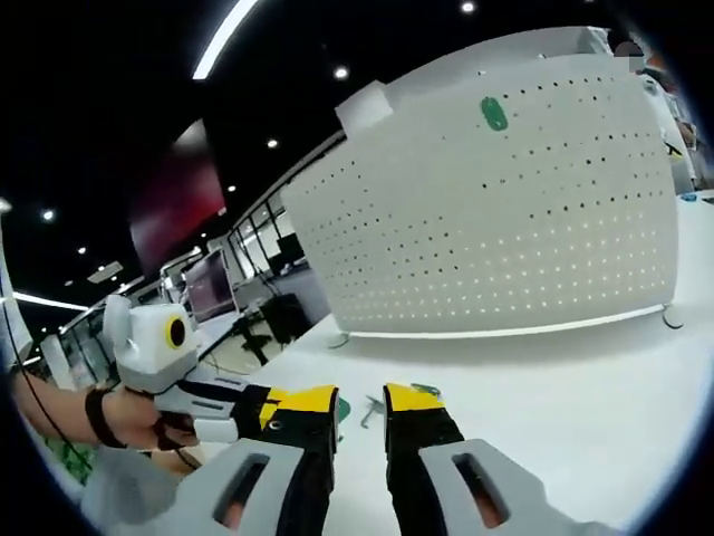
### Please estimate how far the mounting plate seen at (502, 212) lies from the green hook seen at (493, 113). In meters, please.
0.132

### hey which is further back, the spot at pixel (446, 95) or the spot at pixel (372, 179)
spot at pixel (372, 179)

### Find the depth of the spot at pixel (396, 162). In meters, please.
0.314

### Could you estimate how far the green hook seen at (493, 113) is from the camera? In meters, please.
0.204

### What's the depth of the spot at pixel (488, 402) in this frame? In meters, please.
0.223

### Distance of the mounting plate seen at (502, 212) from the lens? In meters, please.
0.258

